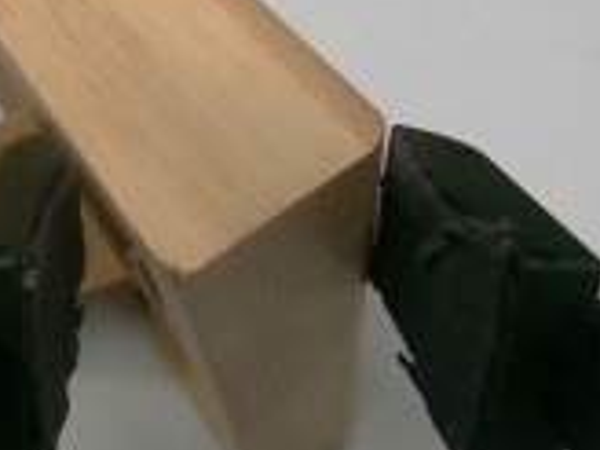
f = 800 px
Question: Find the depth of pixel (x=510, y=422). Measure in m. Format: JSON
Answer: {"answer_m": 0.082}

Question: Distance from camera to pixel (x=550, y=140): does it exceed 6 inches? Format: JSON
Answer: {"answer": true}

